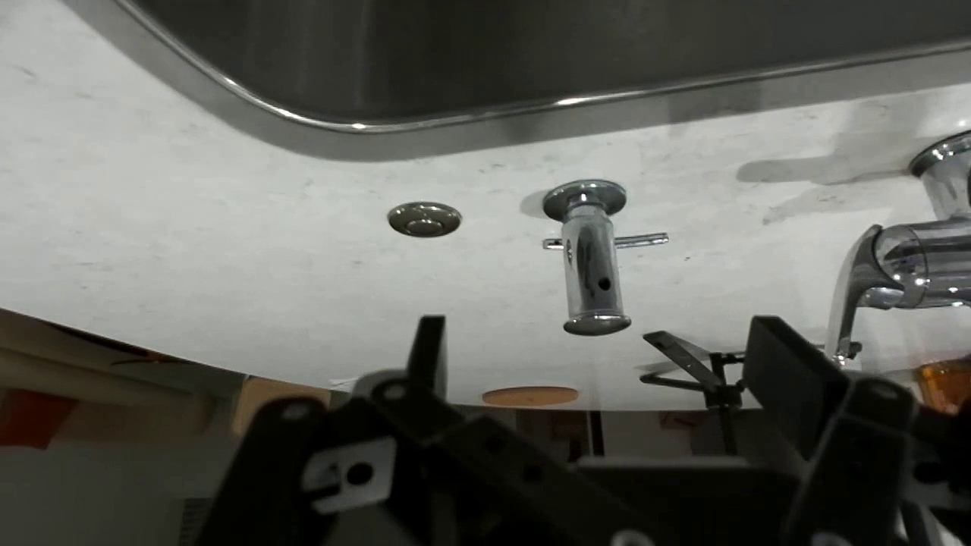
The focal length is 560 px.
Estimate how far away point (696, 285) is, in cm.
49.8
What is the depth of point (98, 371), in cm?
371.6
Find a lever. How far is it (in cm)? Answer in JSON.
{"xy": [850, 284], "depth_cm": 27.7}
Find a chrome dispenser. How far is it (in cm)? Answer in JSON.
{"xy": [593, 262], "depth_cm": 30.9}
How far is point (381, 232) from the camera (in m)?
0.373
